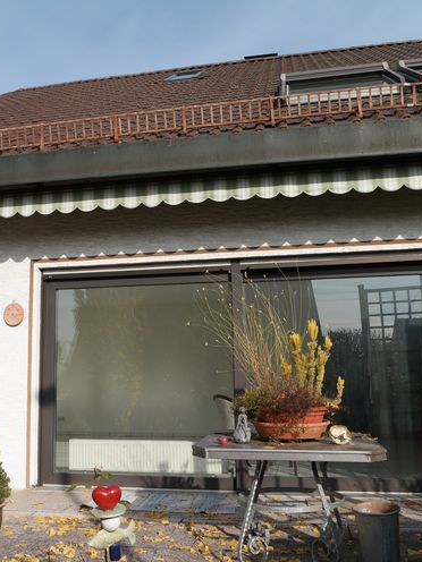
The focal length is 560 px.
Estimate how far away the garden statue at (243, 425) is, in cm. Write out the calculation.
Edges: (245, 407), (238, 443)
Actual size ≈ 24.8 cm
Apparent size = sqrt((245 - 238)^2 + (443 - 407)^2) = 37 px
Distance from the camera = focal length * actual size / apparent size = 560 * 24.8 / 37 = 375.4 cm
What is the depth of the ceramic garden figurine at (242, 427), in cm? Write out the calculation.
Edges: (245, 407), (238, 443)
Actual size ≈ 24.8 cm
Apparent size = sqrt((245 - 238)^2 + (443 - 407)^2) = 37 px
Distance from the camera = focal length * actual size / apparent size = 560 * 24.8 / 37 = 375.4 cm
